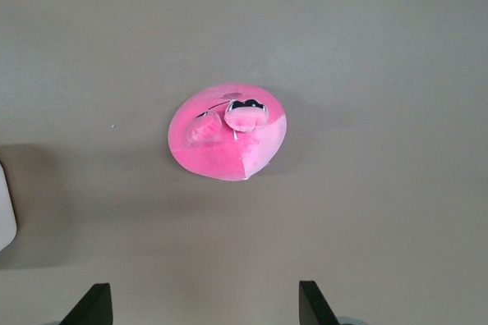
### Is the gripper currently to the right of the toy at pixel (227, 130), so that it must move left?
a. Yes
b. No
b

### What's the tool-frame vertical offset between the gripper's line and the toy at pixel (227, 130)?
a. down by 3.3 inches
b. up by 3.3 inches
b

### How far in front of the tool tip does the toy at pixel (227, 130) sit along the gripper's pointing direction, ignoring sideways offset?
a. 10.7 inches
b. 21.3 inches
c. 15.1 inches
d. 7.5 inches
a

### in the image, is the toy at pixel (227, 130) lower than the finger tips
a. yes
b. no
b

